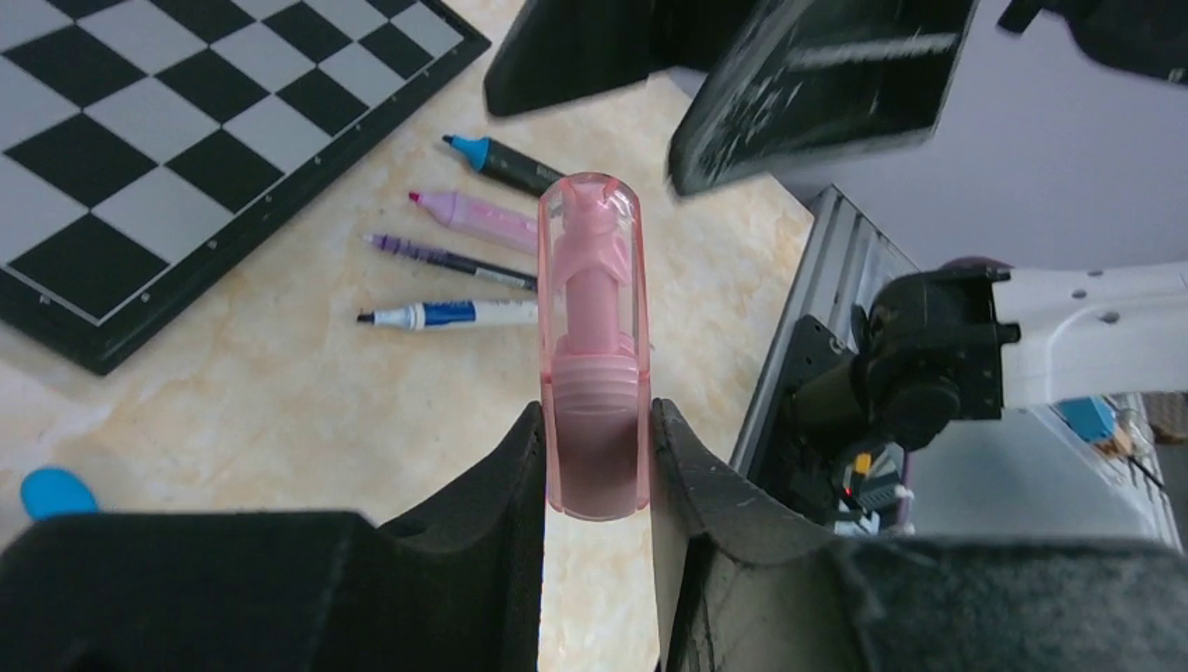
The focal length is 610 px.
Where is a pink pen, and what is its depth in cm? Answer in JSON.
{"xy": [591, 297], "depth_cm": 11.9}
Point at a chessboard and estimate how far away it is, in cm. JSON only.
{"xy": [191, 108], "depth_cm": 28.0}
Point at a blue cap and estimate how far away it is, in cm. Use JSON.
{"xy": [55, 493], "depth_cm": 18.9}
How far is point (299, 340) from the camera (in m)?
0.281
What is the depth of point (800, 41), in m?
0.125
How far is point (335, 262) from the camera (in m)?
0.308
